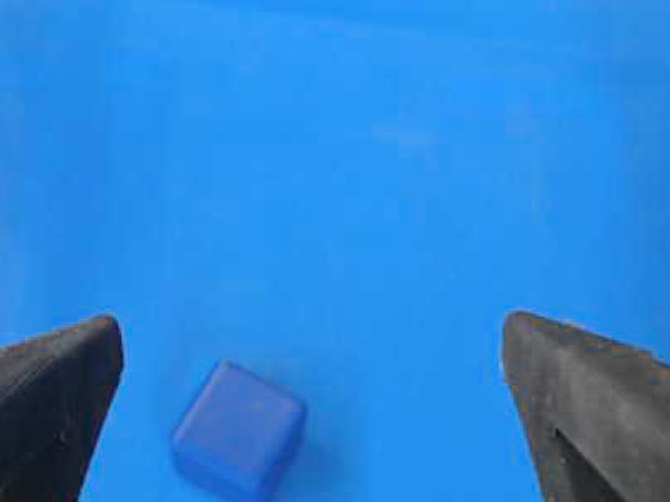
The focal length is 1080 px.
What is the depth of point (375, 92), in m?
0.52
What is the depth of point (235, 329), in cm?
45.9
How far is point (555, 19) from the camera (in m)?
0.55
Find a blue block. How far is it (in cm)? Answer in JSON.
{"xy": [239, 436], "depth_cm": 39.9}
